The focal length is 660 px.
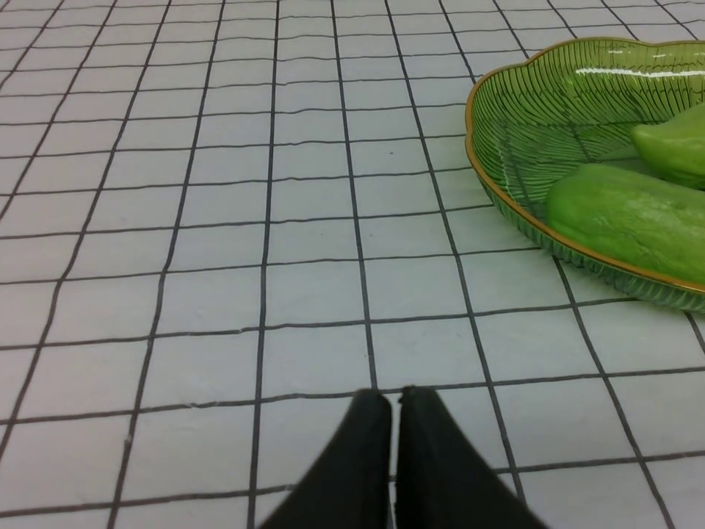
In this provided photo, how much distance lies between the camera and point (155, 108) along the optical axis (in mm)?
457

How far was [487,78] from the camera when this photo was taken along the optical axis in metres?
0.403

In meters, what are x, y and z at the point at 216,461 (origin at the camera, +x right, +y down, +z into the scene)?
(-0.051, 0.075, 0.254)

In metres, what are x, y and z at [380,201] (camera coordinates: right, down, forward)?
(0.016, -0.036, 0.376)

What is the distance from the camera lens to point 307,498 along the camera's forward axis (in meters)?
0.079

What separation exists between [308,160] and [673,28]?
35.9 cm

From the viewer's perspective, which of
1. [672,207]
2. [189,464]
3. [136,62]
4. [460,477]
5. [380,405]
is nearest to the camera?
[460,477]

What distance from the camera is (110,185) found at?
1.279 feet

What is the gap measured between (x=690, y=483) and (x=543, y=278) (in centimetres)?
11.6

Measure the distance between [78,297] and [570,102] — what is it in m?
0.321

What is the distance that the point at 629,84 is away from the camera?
43.7 centimetres

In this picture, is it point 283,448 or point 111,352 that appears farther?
point 111,352

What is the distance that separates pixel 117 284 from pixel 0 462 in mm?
98

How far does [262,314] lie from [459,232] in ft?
0.377

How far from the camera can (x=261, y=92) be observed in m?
0.471

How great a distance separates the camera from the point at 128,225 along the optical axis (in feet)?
1.189

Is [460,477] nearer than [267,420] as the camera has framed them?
Yes

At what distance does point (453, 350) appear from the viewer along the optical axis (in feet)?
0.957

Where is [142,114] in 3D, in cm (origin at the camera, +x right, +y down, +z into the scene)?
(-13.9, -9.9, 45.0)

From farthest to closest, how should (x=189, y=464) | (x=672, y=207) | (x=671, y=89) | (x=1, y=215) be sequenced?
(x=671, y=89)
(x=1, y=215)
(x=672, y=207)
(x=189, y=464)

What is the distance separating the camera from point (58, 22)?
565 millimetres

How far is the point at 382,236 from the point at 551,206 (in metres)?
0.089

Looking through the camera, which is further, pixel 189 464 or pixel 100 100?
pixel 100 100
